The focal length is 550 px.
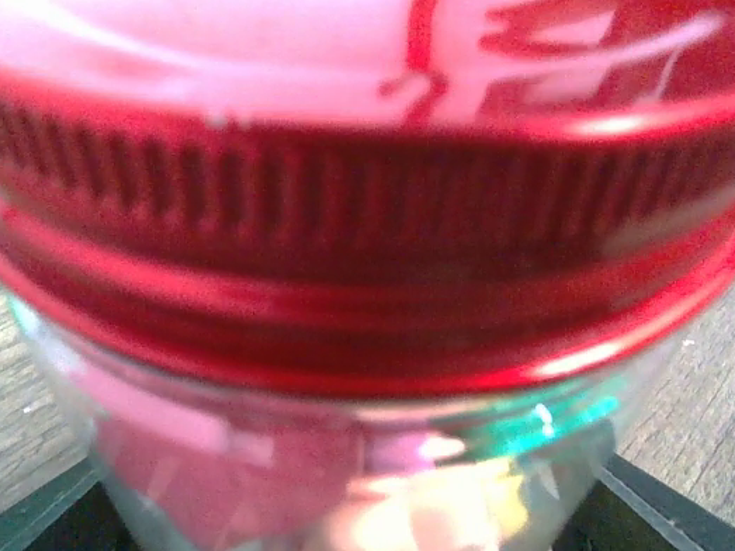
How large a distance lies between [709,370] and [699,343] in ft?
0.037

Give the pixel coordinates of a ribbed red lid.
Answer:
[340, 207]

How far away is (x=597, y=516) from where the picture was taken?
76 mm

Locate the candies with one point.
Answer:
(242, 477)

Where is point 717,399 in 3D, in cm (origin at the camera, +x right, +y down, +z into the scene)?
(10.3, 3.7, 16.5)

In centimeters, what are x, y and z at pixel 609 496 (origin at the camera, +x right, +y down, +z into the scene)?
(3.1, 2.9, 7.2)

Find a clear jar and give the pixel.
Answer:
[172, 517]

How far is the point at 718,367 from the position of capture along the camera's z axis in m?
0.175

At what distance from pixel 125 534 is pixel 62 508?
0.019 metres

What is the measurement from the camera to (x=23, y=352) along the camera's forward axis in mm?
165

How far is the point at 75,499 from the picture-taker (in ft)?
0.223

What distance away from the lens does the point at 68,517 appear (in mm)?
66

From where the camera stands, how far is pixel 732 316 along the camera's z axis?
0.629 feet

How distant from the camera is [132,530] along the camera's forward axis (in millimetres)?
82

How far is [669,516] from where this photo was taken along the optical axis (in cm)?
6.4
